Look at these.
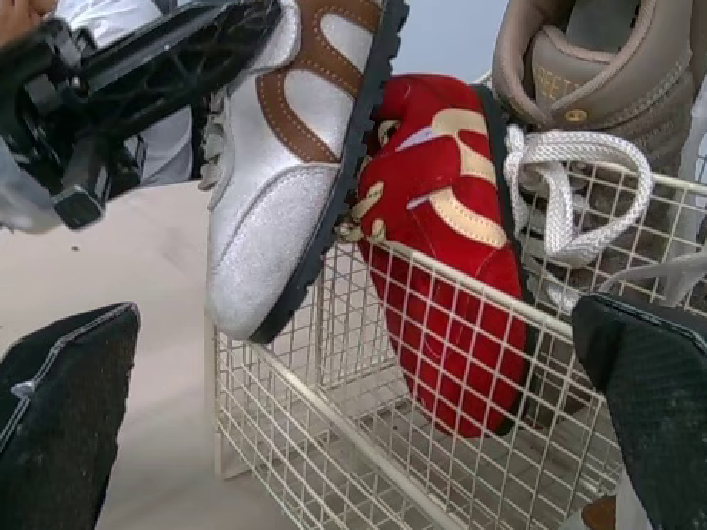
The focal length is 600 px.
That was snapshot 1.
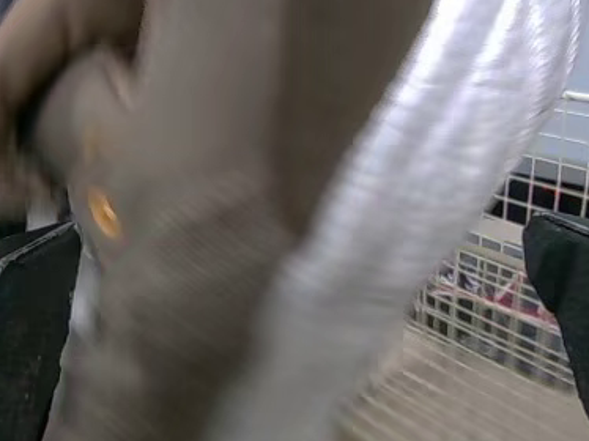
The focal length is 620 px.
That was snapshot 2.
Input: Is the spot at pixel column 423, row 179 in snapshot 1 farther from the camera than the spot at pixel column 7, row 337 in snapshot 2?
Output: Yes.
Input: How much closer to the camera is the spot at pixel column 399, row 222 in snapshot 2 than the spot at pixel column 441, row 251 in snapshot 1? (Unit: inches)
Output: 5.7 inches.
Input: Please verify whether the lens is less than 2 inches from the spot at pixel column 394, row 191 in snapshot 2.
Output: No.
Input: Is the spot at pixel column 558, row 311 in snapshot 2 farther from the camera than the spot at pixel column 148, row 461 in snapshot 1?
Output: No.
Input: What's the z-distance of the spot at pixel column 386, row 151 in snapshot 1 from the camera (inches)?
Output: About 9.4 inches.
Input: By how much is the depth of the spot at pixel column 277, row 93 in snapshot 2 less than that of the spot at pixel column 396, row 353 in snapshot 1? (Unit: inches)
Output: 7.0 inches.
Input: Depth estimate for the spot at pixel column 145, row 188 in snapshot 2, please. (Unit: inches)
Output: About 3.5 inches.
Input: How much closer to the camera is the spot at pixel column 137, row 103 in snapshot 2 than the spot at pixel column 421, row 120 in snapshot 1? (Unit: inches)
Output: 6.0 inches.
